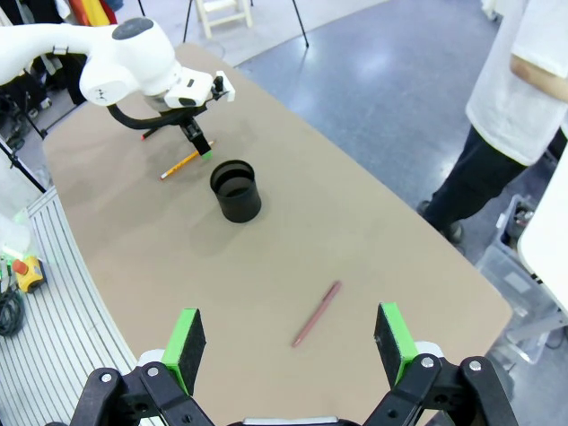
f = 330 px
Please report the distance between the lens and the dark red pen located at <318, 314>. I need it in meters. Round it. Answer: 0.54 meters.
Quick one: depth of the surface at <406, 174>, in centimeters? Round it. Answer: 180 centimeters.
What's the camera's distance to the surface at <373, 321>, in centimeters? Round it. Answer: 53 centimeters.
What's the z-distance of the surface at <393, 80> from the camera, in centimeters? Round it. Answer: 221 centimeters.
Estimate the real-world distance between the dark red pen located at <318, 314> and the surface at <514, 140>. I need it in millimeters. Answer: 765 millimeters.
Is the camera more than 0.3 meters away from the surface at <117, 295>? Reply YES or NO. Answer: YES.
